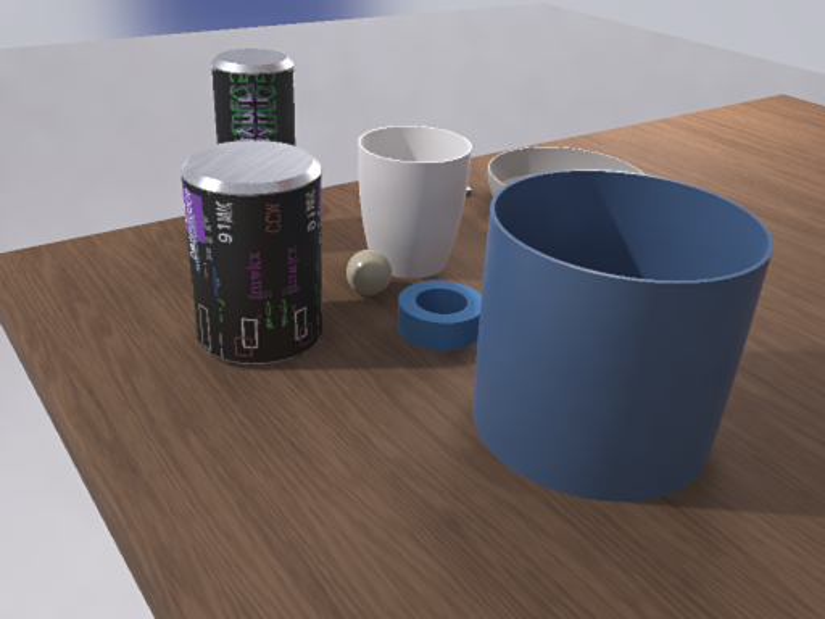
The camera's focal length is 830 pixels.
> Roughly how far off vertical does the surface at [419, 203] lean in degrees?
About 4°.
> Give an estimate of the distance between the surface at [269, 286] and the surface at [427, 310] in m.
About 0.121 m.
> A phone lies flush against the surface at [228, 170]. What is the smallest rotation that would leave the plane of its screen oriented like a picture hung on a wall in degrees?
About 90°.
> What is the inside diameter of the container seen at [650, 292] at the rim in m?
About 0.123 m.
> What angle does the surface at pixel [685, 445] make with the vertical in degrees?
About 2°.
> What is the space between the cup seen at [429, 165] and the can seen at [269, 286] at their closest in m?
About 0.066 m.
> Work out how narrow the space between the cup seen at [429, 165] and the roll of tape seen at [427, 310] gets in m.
About 0.035 m.
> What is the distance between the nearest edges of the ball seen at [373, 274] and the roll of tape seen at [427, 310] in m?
About 0.021 m.
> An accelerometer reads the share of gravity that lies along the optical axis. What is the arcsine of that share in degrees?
About 30°.
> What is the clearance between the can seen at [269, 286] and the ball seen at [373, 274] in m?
About 0.034 m.
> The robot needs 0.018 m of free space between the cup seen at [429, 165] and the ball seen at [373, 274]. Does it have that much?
No.
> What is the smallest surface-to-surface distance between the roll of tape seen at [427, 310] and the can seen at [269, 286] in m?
About 0.046 m.
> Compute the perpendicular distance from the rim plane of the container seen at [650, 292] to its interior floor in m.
About 0.114 m.
